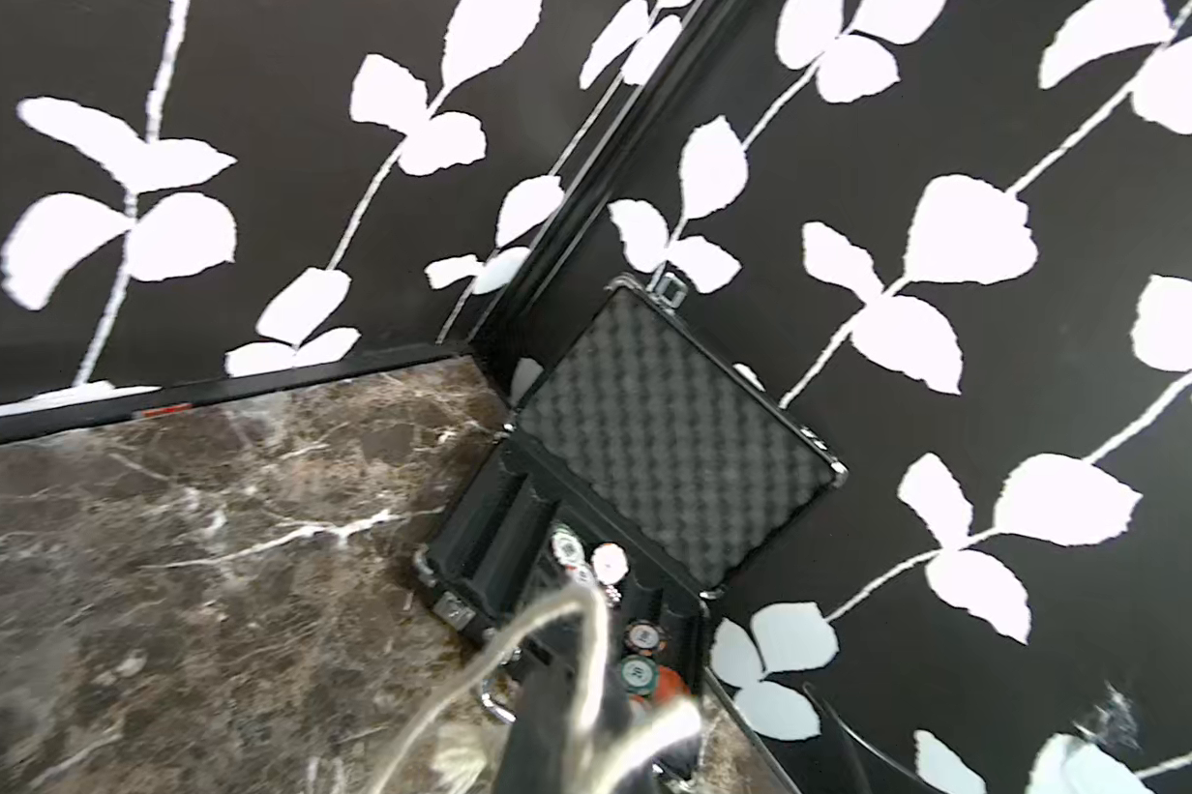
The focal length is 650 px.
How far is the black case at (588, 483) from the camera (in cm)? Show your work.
Real size ≈ 29.4 cm
Opposite edges: (506, 427), (727, 577)
Size in pixels = √((727 - 506)² + (577 - 427)²) = 267 px
Distance from the camera = focal length · real size / size in pixels = 650 · 29.4 / 267 = 71.6 cm
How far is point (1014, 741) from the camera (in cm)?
61.8
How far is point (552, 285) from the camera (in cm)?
86.3
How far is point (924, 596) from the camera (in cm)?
65.0
